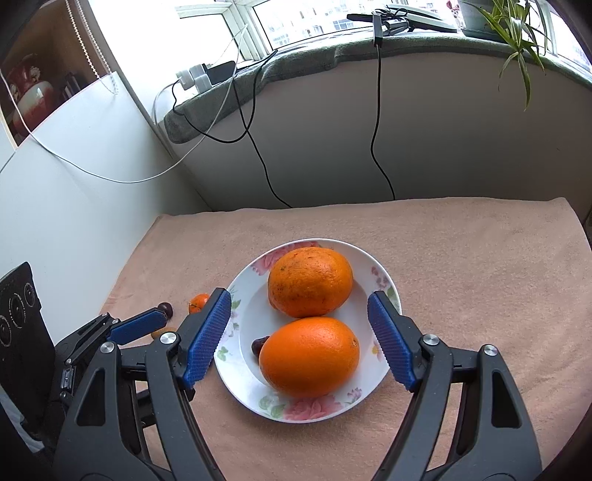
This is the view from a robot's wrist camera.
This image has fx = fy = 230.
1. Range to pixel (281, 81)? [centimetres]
I'd say 31.1 centimetres.
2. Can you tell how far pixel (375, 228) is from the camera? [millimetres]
Maybe 258 millimetres.
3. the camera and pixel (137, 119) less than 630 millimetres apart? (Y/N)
Y
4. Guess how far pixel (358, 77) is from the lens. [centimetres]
27.5 centimetres.
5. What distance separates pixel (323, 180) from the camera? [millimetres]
445 millimetres or so.
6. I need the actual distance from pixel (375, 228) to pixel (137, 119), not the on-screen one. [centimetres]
About 57.7 centimetres apart.
